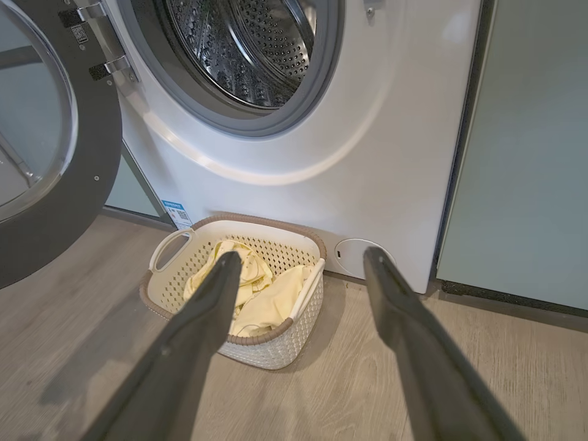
### Hey, which is nearer the camera, point (206,111) or point (573,95)?
(a) point (206,111)
(b) point (573,95)
b

### Hey, which is nearer the camera, point (173,421) or point (363,88)?
(a) point (173,421)
(b) point (363,88)
a

### Hey, which is nearer the camera, point (187,132) or point (465,182)?
(a) point (187,132)
(b) point (465,182)
b

### For this image, determine the depth of point (536,348).
(a) 33.3 in
(b) 60.6 in
(c) 18.3 in
(d) 10.0 in
c

